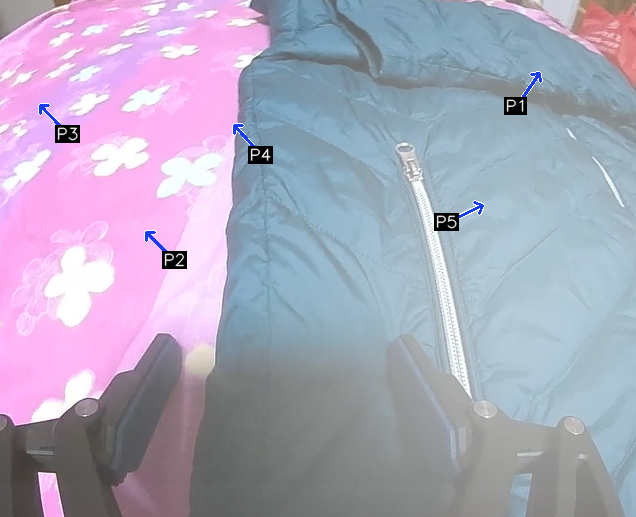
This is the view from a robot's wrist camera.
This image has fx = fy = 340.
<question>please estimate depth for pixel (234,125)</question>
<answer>approx. 20.2 centimetres</answer>
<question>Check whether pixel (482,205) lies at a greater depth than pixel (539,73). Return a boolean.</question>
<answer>false</answer>
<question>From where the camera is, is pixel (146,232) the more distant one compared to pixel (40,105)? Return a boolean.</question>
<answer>false</answer>
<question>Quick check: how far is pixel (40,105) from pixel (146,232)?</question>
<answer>approx. 25.1 centimetres</answer>
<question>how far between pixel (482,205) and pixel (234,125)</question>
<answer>approx. 15.4 centimetres</answer>
